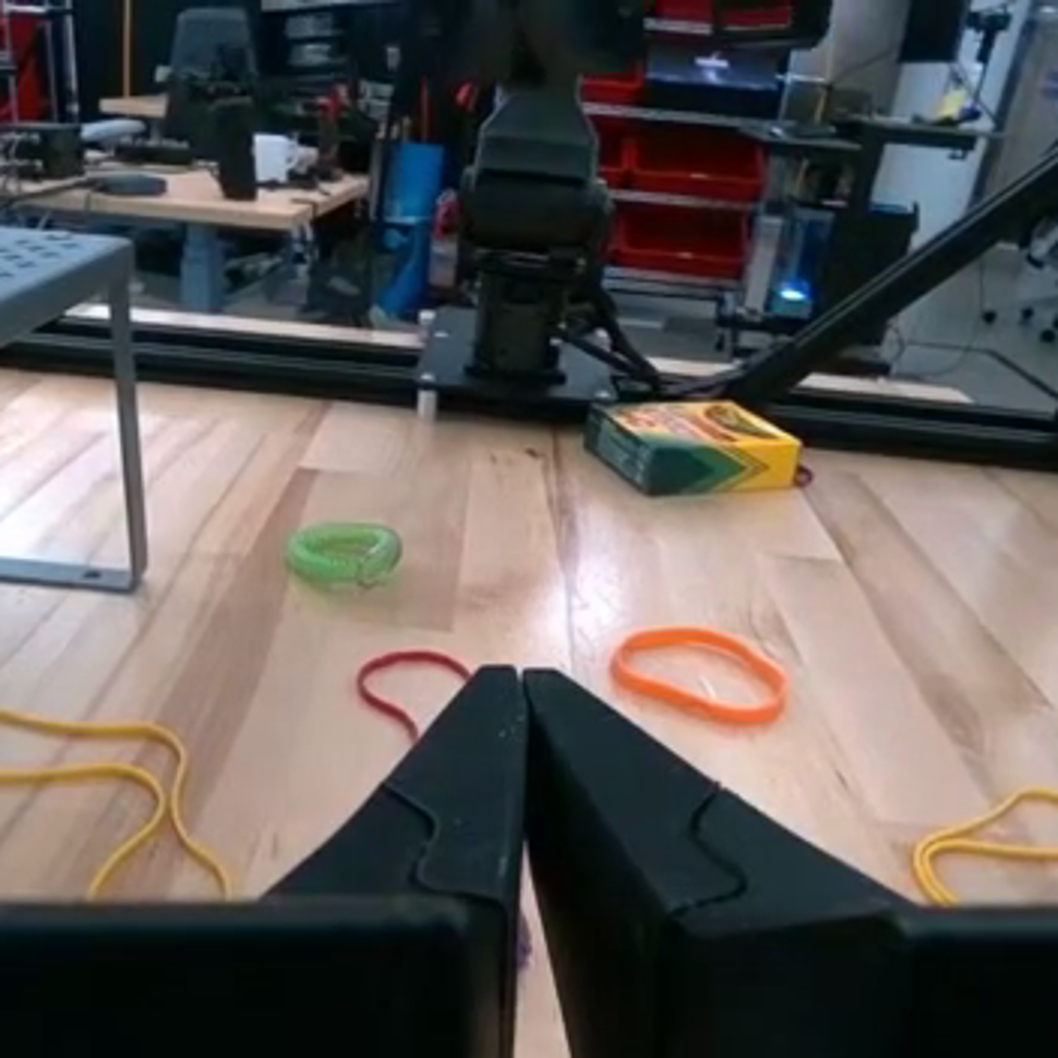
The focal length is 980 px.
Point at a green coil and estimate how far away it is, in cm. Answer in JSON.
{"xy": [344, 554], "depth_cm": 42.5}
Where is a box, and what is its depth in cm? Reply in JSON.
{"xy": [683, 449], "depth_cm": 52.0}
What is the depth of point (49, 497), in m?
0.465
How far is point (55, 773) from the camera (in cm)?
29.2
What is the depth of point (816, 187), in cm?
354.5
